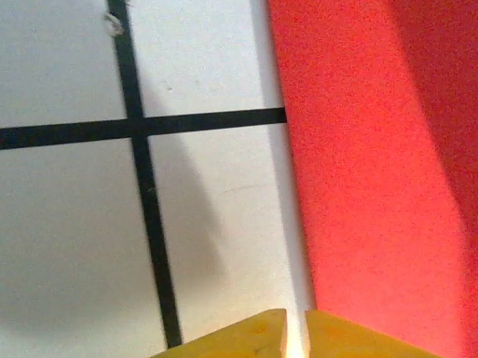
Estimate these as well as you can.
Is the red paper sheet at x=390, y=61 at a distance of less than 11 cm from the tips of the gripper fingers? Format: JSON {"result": true}
